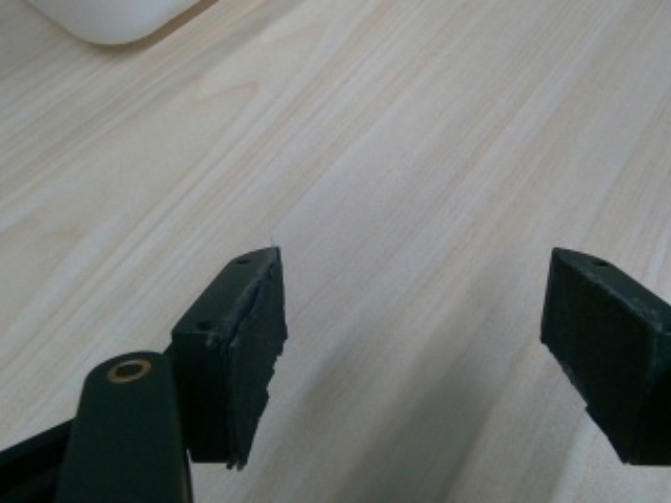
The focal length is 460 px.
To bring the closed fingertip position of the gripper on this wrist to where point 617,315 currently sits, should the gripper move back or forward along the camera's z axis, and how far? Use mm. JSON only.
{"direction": "back", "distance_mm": 41}

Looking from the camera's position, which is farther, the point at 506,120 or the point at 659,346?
the point at 506,120

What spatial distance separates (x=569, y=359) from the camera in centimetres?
8.5

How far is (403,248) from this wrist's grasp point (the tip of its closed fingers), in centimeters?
3.0

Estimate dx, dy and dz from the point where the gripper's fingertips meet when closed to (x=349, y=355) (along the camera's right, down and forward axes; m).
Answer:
(-0.016, 0.022, 0.016)

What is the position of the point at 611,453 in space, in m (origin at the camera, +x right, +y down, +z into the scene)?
(0.071, 0.052, 0.110)

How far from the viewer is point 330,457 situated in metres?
0.117

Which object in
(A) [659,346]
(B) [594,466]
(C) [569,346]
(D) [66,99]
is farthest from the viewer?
(D) [66,99]

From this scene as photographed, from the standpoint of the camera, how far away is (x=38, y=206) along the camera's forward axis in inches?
6.26

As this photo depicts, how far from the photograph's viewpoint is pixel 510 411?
117mm

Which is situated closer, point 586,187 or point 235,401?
point 235,401

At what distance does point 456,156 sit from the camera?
0.155 metres

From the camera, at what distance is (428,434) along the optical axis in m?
0.117

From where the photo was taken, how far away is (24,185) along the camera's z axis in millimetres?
164

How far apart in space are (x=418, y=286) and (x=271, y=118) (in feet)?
0.272

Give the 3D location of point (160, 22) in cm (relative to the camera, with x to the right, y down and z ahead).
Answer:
(-6.8, -9.0, 18.4)

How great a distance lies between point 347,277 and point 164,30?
0.136 metres

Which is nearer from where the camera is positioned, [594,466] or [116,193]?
[594,466]

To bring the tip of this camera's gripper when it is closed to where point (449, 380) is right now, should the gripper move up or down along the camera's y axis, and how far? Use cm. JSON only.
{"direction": "down", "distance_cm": 2.8}

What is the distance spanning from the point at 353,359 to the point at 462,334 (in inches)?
1.25

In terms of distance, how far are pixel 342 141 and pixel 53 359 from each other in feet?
0.363

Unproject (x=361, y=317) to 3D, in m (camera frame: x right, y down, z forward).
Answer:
(0.008, 0.019, 0.132)

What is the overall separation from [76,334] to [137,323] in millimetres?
17

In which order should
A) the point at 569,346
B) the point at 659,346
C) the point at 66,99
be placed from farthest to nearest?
1. the point at 66,99
2. the point at 569,346
3. the point at 659,346

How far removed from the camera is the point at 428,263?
0.453ft

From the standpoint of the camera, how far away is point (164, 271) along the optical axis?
0.474ft

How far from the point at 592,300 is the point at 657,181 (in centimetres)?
9.7
